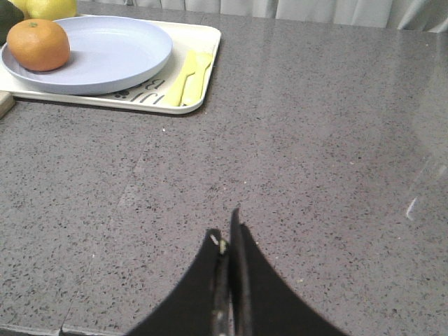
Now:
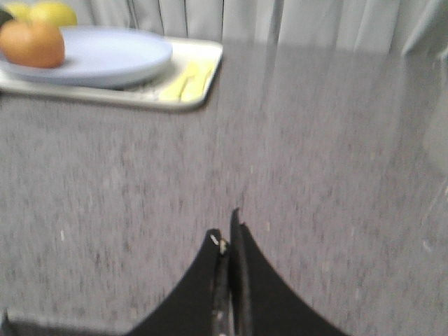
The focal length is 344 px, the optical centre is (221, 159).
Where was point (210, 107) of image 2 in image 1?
[209, 108]
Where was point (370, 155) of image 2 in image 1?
[351, 160]
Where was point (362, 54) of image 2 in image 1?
[358, 31]
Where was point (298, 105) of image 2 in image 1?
[291, 102]
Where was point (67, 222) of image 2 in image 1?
[95, 239]
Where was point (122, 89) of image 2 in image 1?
[127, 91]
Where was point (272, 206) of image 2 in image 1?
[262, 218]
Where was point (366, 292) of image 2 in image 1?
[332, 296]
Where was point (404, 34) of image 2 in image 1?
[401, 9]
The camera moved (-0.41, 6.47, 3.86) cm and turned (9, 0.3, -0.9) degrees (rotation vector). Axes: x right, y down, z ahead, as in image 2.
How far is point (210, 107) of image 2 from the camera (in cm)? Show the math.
Match in image 1: (209, 108)
Lens distortion: small
Without the rotation = (209, 108) rotated by (-9, -0.3, 0.9) degrees = (208, 162)
Shift in y = 162 - 107 = 55 px
Pixels from centre = 162 - 159 = 3 px
Depth = (focal length * move down - pixels from centre * move ahead) / shift = (344 * 6.47 - 3 * 3.86) / 55 = (2225.68 - 11.58) / 55 = 2214.1 / 55 = 40.3 cm
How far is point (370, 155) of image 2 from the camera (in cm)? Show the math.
Match in image 1: (351, 160)
Lens distortion: small
Without the rotation = (351, 160) rotated by (-9, -0.3, 0.9) degrees = (350, 217)
Shift in y = 217 - 155 = 62 px
Pixels from centre = 217 - 159 = 58 px
Depth = (focal length * move down - pixels from centre * move ahead) / shift = (344 * 6.47 - 58 * 3.86) / 62 = (2225.68 - 223.88) / 62 = 2001.8 / 62 = 32.3 cm
